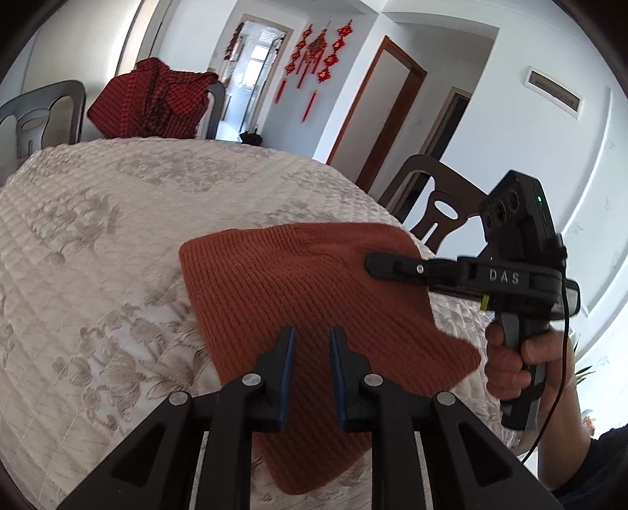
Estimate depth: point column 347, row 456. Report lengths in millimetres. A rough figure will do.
91 mm.
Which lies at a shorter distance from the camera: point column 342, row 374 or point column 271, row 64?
Point column 342, row 374.
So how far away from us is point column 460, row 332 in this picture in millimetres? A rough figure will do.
280 mm.
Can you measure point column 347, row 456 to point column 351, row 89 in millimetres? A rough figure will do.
2566 mm.
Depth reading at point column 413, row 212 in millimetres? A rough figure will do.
1529 mm.
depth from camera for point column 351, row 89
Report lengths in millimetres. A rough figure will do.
1846 mm.
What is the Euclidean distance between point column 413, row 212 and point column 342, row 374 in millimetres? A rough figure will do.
1661 mm.
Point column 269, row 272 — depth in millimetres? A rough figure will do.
156 mm.
